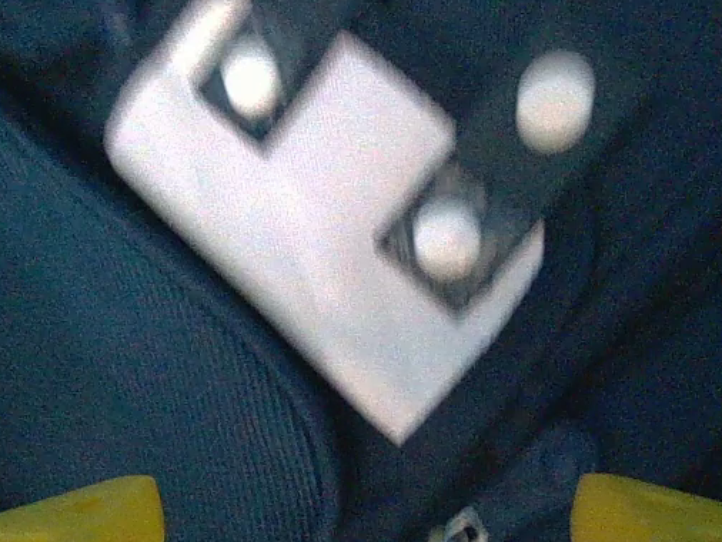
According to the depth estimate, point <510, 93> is 0.114 metres from the camera.
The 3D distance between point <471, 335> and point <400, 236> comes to 0.027 metres.
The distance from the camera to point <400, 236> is 0.124 metres.
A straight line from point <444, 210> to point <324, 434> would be 0.057 metres long.
